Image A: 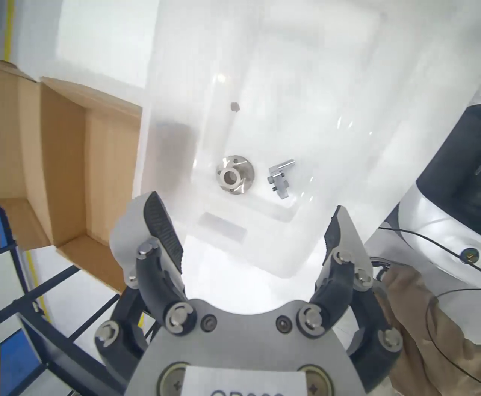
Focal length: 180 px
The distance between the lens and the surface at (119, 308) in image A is 0.076 m.
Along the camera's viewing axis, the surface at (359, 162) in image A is 0.208 m out.
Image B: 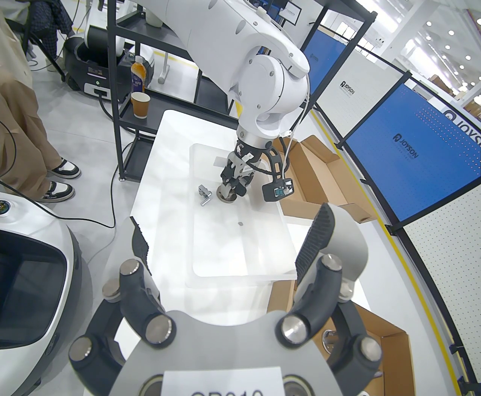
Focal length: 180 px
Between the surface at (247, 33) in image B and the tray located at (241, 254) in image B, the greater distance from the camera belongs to the tray located at (241, 254) in image B.
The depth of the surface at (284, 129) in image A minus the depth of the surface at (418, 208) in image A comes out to -0.221 m.
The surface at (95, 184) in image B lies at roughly 1.109 m from the camera.
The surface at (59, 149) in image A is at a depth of 0.283 m.
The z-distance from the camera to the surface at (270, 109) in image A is 0.214 m.
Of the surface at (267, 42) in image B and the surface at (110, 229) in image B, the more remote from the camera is the surface at (110, 229) in image B.
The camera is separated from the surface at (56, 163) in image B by 0.979 m.
